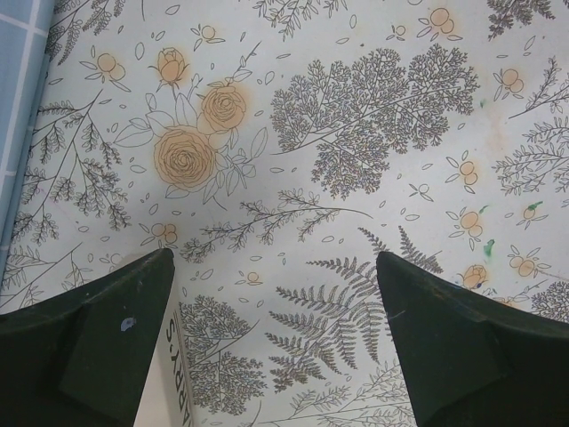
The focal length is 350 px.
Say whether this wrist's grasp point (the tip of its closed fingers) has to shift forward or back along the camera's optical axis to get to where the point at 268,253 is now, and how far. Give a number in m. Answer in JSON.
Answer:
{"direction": "forward", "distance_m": 0.093}

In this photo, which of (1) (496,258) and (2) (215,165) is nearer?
(2) (215,165)

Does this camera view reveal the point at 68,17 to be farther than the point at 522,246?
No

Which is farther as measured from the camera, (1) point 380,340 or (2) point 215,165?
(1) point 380,340

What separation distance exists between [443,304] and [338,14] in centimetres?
18.4

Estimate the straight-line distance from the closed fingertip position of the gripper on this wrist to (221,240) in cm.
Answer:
9.6

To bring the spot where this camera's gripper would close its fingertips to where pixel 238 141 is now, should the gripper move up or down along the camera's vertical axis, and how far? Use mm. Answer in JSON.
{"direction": "up", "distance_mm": 66}

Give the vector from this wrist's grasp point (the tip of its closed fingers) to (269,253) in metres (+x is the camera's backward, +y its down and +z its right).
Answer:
(-0.093, 0.007, -0.004)

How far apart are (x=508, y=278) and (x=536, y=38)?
0.529 feet

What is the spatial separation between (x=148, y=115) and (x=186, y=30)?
55 millimetres

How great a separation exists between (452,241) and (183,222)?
0.188 m

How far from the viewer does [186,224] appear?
0.770ft

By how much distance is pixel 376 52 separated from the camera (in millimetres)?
212

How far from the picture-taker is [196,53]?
0.208 meters

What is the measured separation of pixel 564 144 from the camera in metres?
0.230

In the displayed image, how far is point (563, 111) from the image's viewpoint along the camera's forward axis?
0.738 ft

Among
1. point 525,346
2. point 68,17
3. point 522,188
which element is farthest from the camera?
point 522,188

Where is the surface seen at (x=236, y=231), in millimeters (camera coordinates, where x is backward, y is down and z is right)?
(-237, 10, -28)

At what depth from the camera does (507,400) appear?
68 millimetres

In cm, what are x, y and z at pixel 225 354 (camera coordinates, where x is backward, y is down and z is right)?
(-26.1, 10.3, -3.9)

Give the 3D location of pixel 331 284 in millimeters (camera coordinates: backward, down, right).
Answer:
(-249, 48, 38)

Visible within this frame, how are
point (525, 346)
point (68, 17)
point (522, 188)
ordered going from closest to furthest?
point (525, 346)
point (68, 17)
point (522, 188)

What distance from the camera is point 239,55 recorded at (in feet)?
0.687

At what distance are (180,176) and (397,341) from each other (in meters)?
0.163

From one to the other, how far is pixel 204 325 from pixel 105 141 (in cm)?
14.2

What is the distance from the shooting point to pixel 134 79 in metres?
0.210

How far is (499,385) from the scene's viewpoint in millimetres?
68
